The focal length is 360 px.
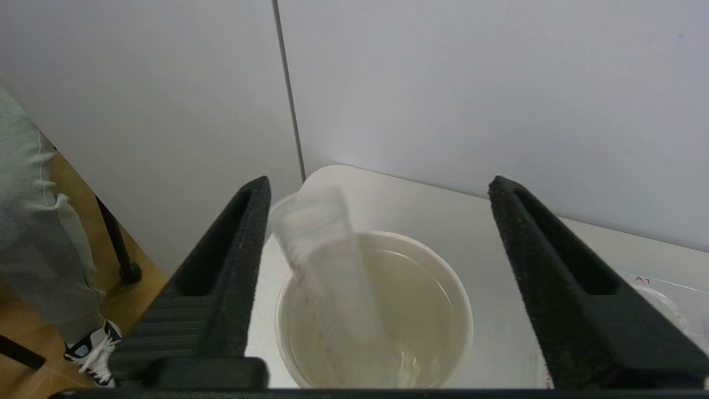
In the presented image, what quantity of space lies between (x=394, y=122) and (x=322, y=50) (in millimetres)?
79

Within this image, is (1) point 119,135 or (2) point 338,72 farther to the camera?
(1) point 119,135

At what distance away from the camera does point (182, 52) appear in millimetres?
310

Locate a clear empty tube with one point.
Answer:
(327, 261)

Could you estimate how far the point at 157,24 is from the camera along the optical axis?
0.297 metres

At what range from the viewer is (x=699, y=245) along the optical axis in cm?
27.2

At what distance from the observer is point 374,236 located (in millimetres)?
178

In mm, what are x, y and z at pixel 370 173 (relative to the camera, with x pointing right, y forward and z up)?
(19, 340, 22)

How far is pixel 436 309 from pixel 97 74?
16.35 inches

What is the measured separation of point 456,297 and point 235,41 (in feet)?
0.823

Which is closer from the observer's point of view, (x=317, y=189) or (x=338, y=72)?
(x=338, y=72)

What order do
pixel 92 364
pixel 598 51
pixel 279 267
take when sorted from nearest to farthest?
pixel 598 51
pixel 279 267
pixel 92 364

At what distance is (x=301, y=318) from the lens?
159mm

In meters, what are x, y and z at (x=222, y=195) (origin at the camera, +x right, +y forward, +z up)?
(-0.172, 0.478, 0.001)

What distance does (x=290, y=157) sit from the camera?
0.364m

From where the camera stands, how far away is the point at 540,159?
0.884ft

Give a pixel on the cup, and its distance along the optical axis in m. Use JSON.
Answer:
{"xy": [466, 310], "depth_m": 0.137}

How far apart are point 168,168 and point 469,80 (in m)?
0.406

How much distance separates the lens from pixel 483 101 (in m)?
0.251
